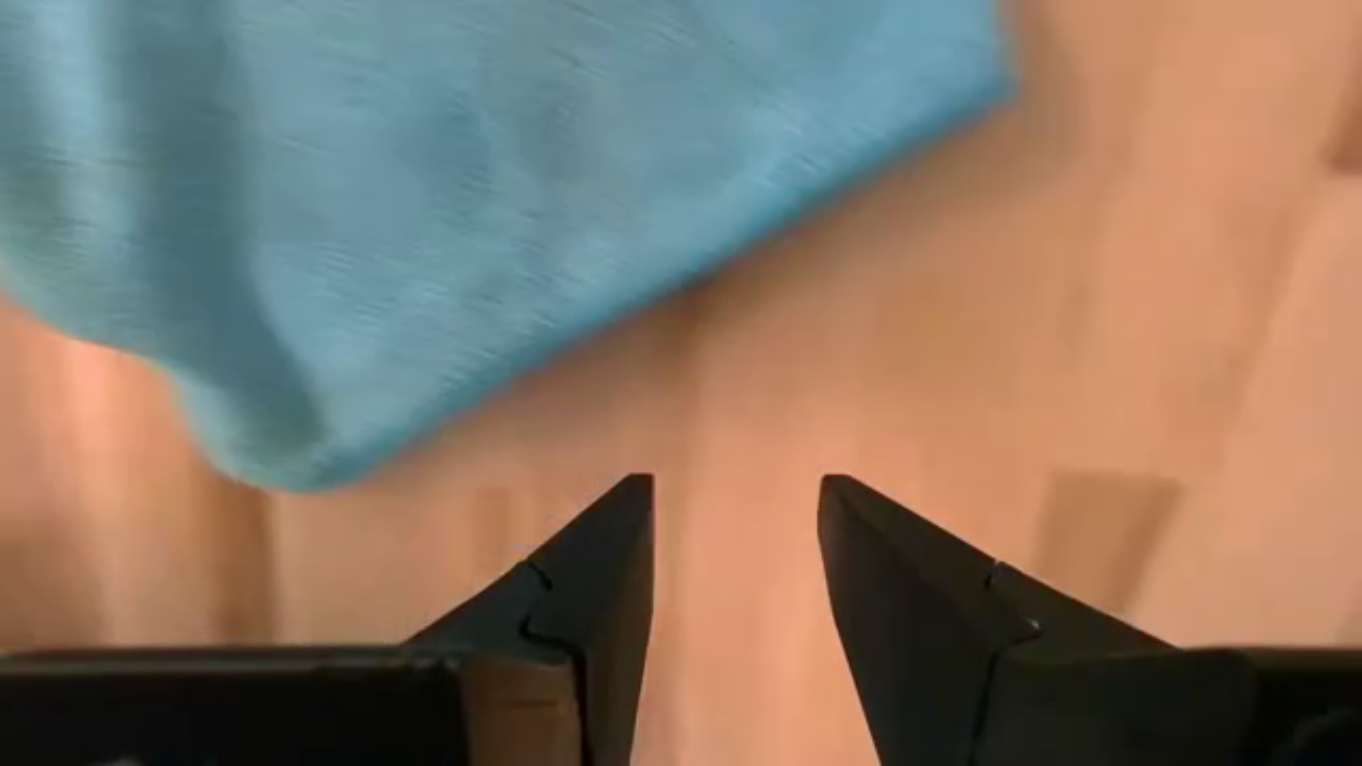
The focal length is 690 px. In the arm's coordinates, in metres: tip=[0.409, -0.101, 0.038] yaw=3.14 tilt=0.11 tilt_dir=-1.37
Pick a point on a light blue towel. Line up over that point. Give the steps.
Light blue towel: pixel (347, 194)
Going straight down, the gripper lands at: (737, 426)
Gap right in the picture ≈ -0.080 m
Gap up in the picture ≈ 0.050 m
Picture right, in the arm's axes = (cos(yaw), sin(yaw)) = (cos(3.14), sin(3.14)) = (-1.000, 0.002)
Picture up, in the arm's axes = (-sin(yaw), cos(yaw)) = (-0.002, -1.000)
Move = gap right × picture right + gap up × picture up = -0.080 × (-1.000, 0.002) + 0.050 × (-0.002, -1.000) = (0.080, -0.050) m
Goal = tip + move = (0.409, -0.101) + (0.080, -0.050) = (0.489, -0.151) m
Distance to move = √(0.080² + (-0.050)²) = 0.094 m
Lined up before moving (within 0.02 m)? 0.094 ≥ 0.02, so no
